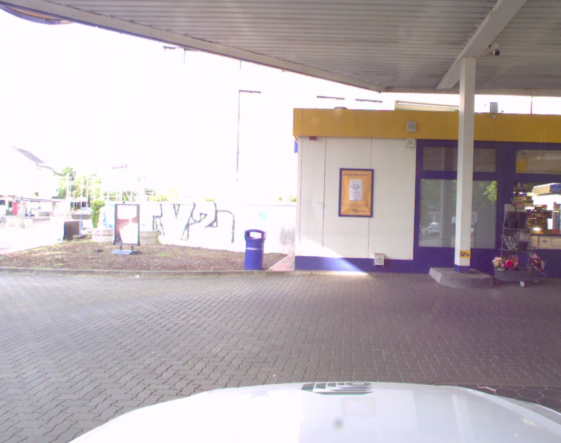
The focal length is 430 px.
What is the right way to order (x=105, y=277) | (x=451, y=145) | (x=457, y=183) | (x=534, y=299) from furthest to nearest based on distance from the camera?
(x=105, y=277), (x=451, y=145), (x=457, y=183), (x=534, y=299)

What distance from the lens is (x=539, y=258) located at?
864 centimetres

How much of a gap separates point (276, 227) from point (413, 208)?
6.22m

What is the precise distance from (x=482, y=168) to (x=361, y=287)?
3905 mm

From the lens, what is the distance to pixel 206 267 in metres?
10.5

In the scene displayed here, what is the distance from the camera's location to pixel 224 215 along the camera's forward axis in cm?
1638

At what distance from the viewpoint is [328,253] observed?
367 inches

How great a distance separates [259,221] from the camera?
49.6ft

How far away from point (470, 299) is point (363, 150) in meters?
4.02

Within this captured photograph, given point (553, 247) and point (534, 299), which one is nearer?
point (534, 299)

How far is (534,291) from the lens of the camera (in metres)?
7.08

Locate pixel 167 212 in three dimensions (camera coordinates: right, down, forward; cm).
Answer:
(-476, -39, 1917)

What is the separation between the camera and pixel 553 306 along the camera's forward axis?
625cm

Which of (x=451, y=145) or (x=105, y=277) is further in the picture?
(x=105, y=277)

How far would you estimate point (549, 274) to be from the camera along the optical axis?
8.58 m

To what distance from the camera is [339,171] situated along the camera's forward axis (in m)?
9.26

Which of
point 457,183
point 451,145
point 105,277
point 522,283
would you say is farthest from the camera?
point 105,277

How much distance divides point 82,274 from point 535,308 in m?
9.55

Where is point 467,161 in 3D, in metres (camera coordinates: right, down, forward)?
(3.71, -1.17, 7.98)

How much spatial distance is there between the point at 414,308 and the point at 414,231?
3.15 meters

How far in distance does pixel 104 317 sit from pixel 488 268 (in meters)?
7.43

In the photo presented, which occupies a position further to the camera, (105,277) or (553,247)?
(105,277)

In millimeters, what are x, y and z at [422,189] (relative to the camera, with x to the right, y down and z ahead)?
(3173, -687, 9056)
